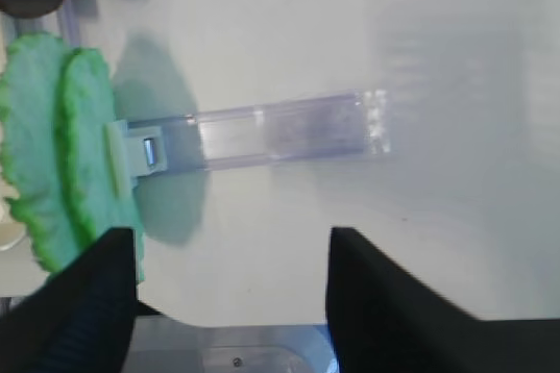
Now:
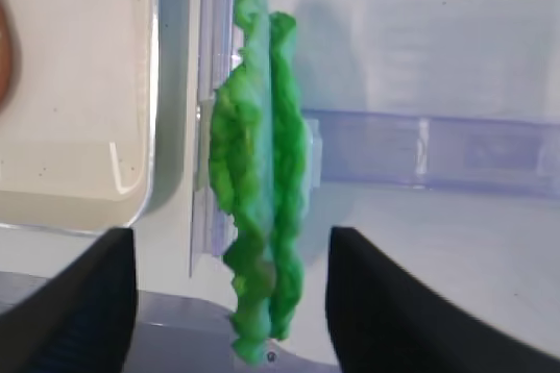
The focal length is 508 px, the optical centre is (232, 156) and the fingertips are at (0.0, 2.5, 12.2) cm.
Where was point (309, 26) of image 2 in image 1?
[138, 56]
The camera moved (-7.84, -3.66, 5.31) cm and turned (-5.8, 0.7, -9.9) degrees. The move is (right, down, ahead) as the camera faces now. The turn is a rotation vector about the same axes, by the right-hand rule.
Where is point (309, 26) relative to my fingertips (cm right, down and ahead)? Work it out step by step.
Match in image 1: (138, 56)
Lens distortion: small
Corrected for the turn = (138, 56) rotated by (5.8, -0.7, 9.9) degrees = (153, -15)
Parallax in x = 153 - 309 = -156 px
Pixels from centre = 153 - 232 = -79 px
Depth = (focal length * move right - pixels from centre * move ahead) / parallax = (508 * (-7.84) - (-79) * 5.31) / (-156) = (-3982.72 - (-419.49)) / (-156) = -3563.23 / (-156) = 22.8 cm
Right of the camera = (x - centre x) * depth / focal length = (309 - 232) * 22.8 / 508 = 3.5 cm
Down from the camera = (y - centre y) * depth / focal length = (26 - 156) * 22.8 / 508 = -5.8 cm
From the fingertips = (right, down, depth) - fingertips = (3.5, -5.8, 22.8) - (0.0, 2.5, 12.2) = (3.5, -8.3, 10.6) cm
Between the fingers? no
